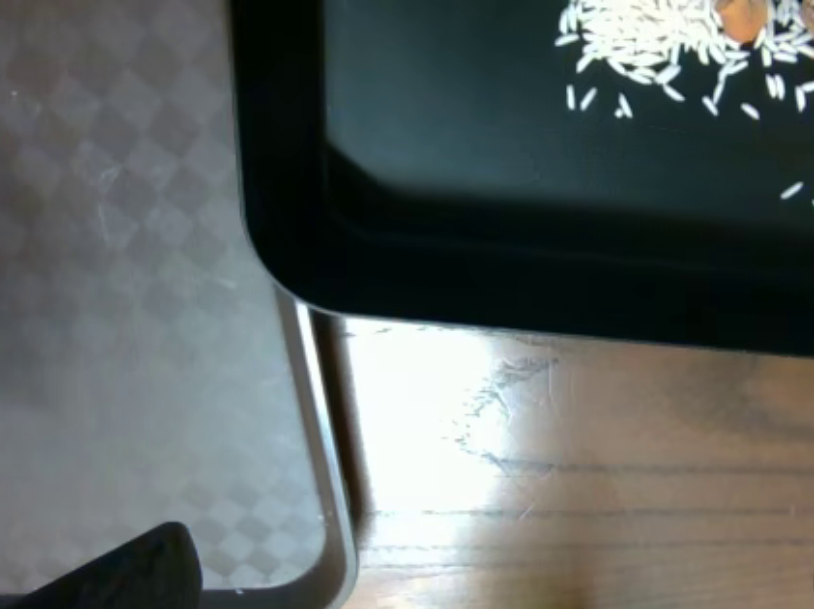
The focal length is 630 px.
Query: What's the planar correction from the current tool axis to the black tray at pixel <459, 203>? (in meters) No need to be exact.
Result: 0.01m to the left; 0.03m up
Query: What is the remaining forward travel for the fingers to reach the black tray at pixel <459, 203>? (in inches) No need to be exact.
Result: 5in
